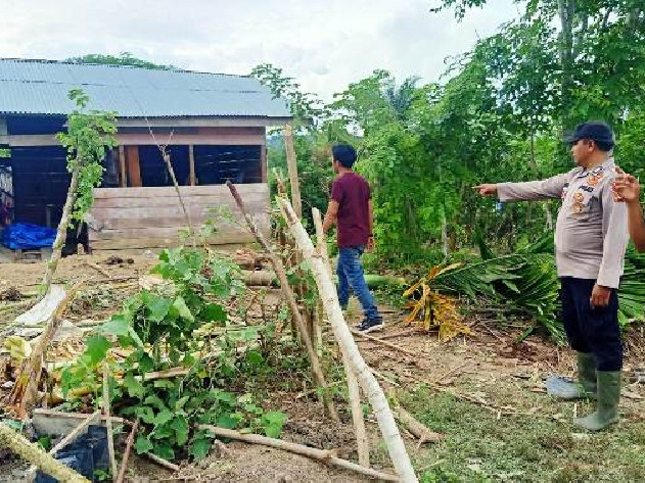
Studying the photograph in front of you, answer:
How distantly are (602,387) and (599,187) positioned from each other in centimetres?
129

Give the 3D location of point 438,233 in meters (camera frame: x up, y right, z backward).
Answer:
(0.11, 1.52, -8.17)

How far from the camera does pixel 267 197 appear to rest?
13.9m

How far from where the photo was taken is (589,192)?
3913 mm

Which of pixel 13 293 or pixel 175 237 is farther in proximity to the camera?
pixel 175 237

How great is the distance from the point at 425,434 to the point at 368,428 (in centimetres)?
36

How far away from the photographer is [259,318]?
5292 millimetres

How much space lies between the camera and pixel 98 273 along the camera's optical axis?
10.0 m

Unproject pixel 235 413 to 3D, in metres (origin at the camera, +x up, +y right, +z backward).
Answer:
(-1.03, -0.52, -3.77)

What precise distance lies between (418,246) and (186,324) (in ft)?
16.1

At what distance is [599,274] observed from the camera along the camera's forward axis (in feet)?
12.4

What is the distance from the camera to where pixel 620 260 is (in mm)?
3770

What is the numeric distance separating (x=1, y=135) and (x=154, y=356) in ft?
37.0

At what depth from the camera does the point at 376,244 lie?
844 cm

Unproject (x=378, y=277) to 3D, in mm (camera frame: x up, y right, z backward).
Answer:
(-444, 699, -7730)

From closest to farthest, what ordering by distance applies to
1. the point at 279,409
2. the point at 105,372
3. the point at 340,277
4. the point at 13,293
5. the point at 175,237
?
the point at 105,372 → the point at 279,409 → the point at 340,277 → the point at 13,293 → the point at 175,237

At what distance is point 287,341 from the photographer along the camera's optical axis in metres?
4.46

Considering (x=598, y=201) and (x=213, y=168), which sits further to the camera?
(x=213, y=168)

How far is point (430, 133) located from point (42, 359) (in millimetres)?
4866

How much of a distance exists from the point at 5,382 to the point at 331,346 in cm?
221

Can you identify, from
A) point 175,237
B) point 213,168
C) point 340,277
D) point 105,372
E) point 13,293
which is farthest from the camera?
point 213,168

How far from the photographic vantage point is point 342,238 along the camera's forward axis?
617 centimetres

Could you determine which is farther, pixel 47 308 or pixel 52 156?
pixel 52 156
